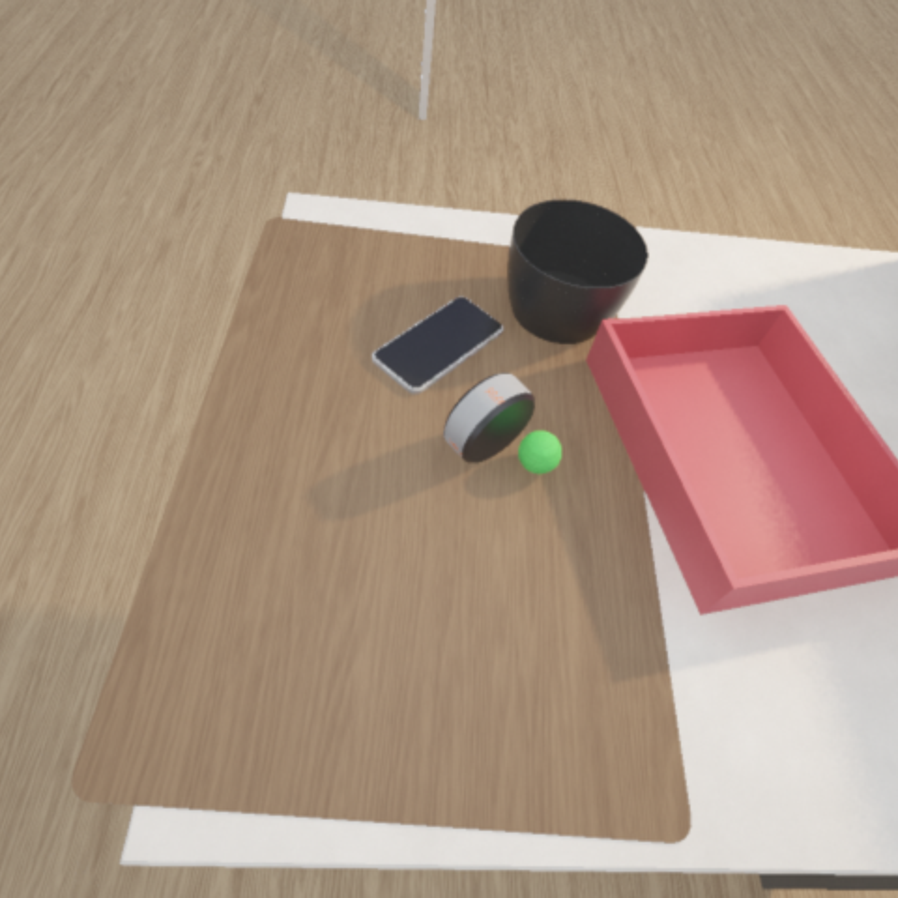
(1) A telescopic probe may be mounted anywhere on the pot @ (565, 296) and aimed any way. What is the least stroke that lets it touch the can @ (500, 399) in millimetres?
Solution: about 106 millimetres
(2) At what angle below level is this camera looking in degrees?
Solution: about 55 deg
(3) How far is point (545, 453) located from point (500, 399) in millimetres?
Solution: about 71 millimetres
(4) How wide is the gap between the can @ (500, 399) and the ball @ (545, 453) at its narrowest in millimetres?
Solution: about 7 millimetres
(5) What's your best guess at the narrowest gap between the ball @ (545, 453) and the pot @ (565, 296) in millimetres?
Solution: about 134 millimetres
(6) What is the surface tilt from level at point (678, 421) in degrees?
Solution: about 0 deg
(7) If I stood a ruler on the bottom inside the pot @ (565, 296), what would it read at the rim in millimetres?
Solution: about 87 millimetres
